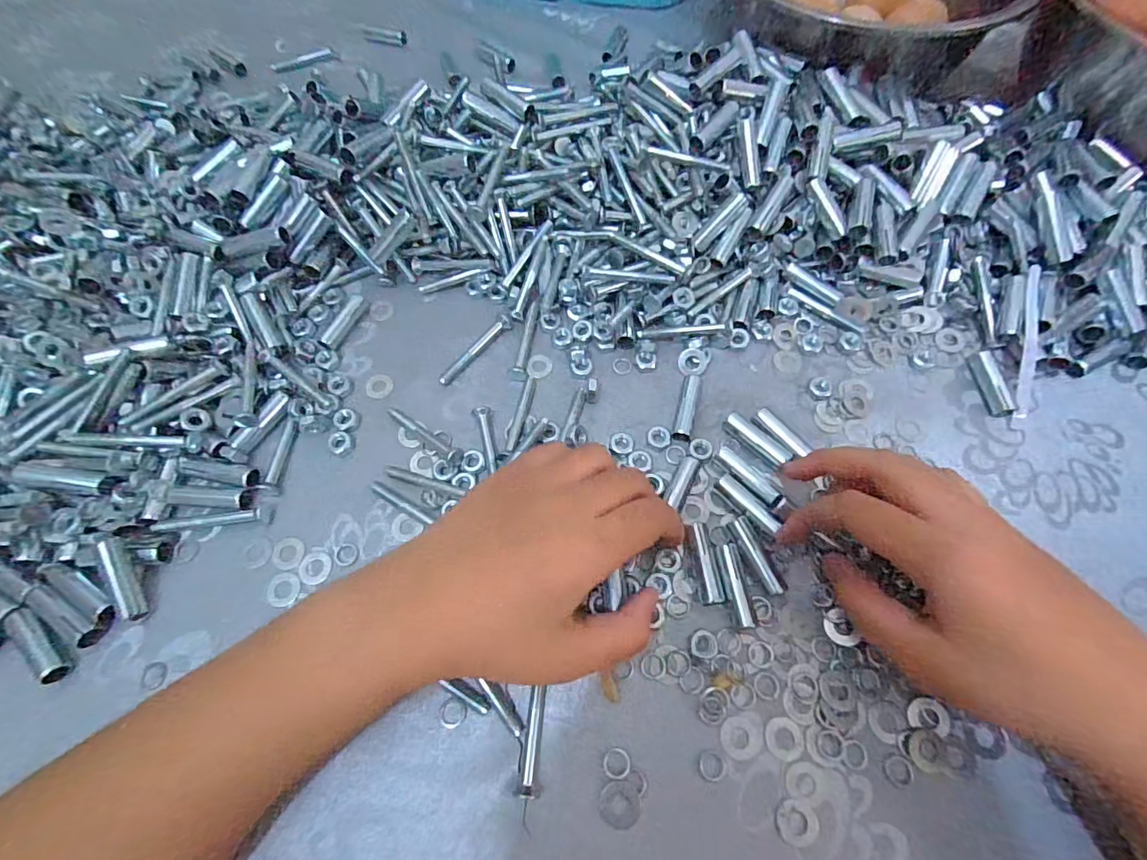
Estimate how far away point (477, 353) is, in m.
0.302
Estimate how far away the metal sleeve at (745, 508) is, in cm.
25.9
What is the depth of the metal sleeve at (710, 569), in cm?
24.6
